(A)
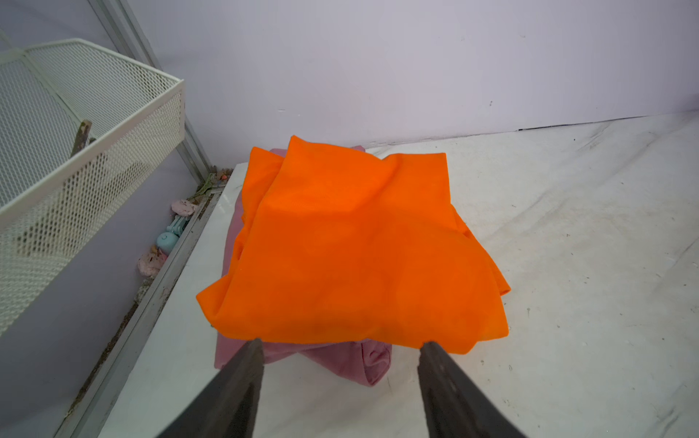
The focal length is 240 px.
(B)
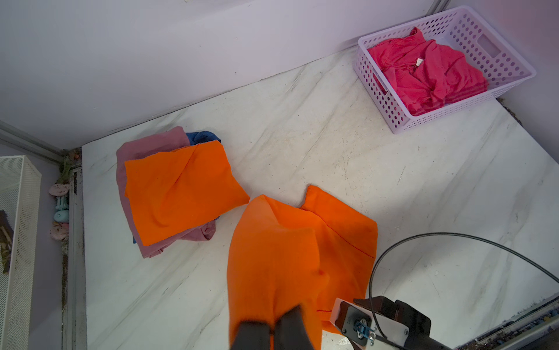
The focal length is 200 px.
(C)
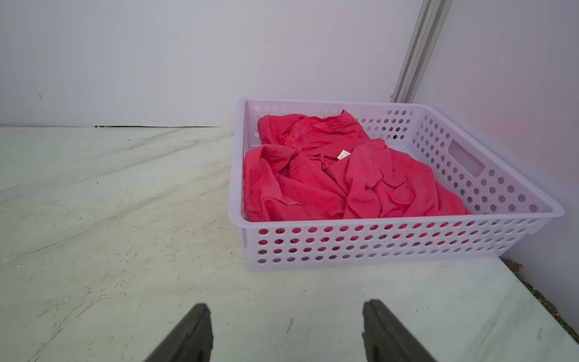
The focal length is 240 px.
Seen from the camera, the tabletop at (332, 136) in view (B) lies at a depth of 0.518 m.
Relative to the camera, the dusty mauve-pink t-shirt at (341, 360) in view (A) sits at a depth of 0.214 m.
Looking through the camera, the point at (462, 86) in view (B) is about 0.519 m away.
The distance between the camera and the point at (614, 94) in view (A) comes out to 0.398 m.
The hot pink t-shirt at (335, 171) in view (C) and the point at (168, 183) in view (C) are 0.240 m apart.
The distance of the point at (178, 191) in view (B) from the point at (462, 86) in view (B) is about 0.746 m.
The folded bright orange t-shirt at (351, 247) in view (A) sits 0.201 m from the camera.
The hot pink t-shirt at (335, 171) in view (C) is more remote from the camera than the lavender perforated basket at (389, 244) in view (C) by 0.085 m.
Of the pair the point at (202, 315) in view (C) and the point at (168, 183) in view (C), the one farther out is the point at (168, 183) in view (C).
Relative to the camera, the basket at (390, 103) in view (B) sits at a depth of 0.483 m.
